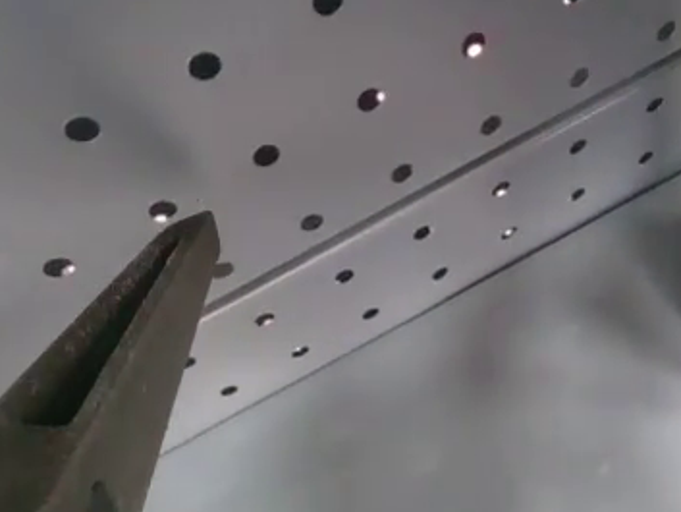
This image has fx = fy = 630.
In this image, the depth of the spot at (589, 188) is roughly 19 cm.
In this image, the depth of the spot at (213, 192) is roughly 14 cm.
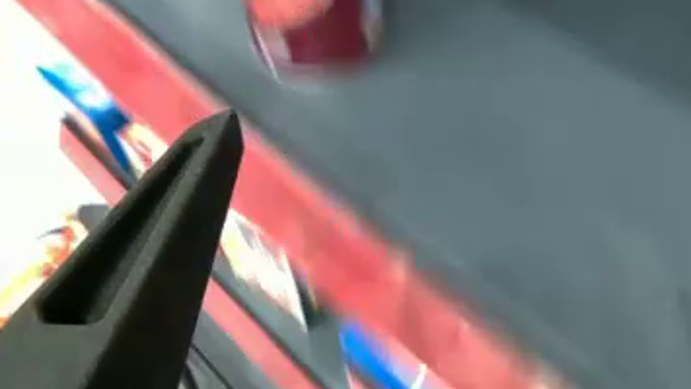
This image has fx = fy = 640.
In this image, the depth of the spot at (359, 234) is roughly 27 cm.
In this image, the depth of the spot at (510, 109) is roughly 30 cm.
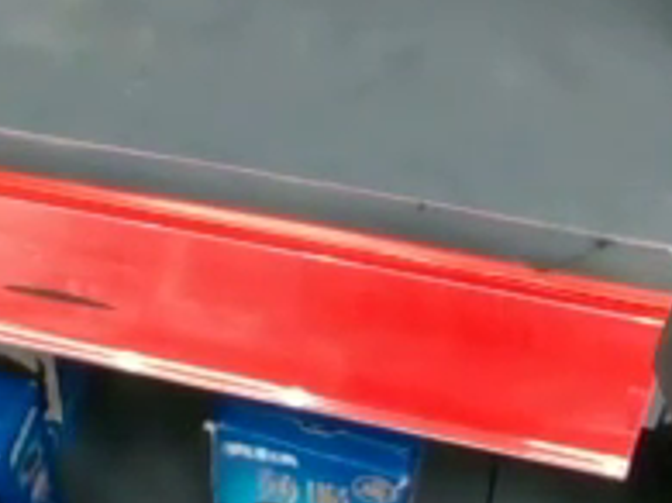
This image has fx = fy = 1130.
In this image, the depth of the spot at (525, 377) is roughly 24 cm.
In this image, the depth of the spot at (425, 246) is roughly 24 cm.
